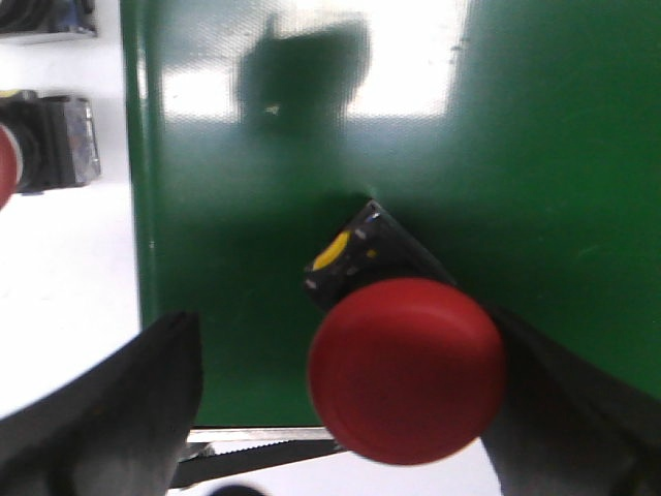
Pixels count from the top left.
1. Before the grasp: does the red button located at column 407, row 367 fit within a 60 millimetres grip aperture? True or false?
true
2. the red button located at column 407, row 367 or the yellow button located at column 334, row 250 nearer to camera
the red button
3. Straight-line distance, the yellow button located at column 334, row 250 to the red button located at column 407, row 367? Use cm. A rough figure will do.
5 centimetres
